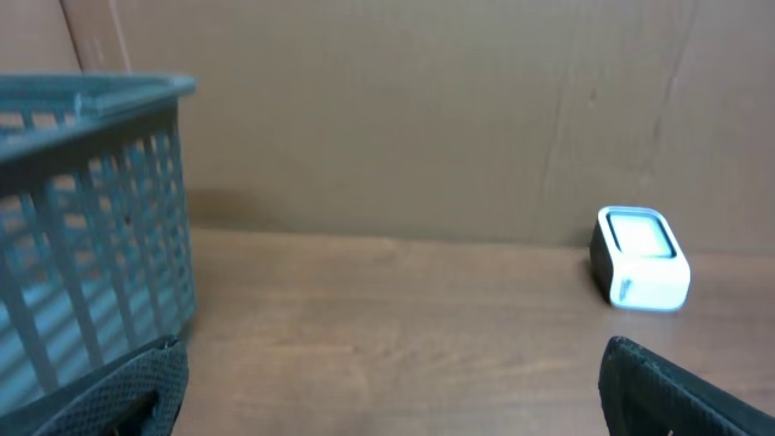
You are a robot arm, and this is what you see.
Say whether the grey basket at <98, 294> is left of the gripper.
Yep
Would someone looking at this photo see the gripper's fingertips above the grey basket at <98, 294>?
Nope
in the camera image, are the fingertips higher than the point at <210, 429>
Yep
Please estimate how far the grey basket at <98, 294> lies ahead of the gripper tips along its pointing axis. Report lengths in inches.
About 6.1 inches
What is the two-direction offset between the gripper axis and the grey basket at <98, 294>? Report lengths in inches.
8.2 inches to the left, 3.9 inches down
